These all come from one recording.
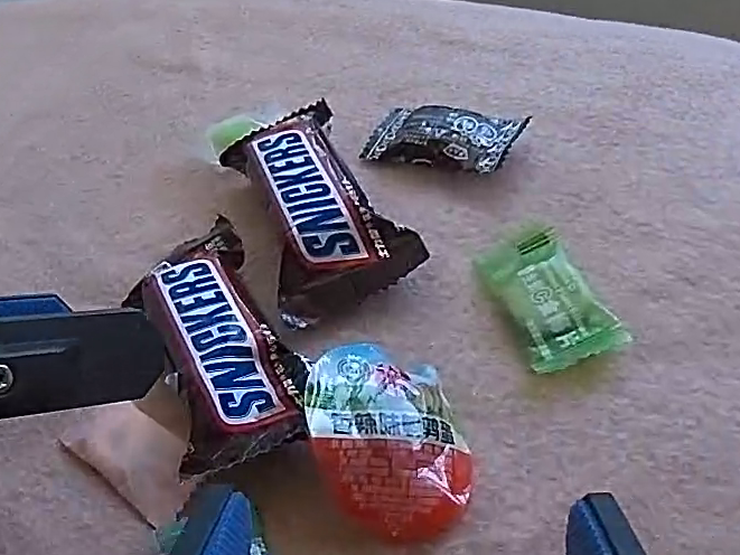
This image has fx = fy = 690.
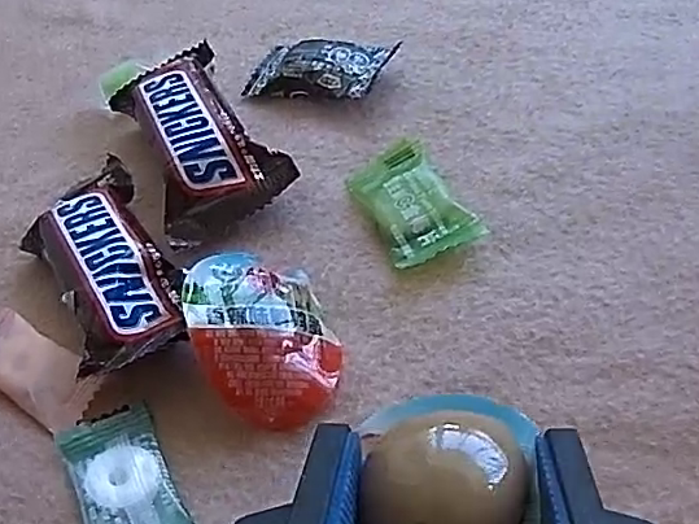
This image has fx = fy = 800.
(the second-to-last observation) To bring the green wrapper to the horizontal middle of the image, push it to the left.
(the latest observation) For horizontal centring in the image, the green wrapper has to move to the right.
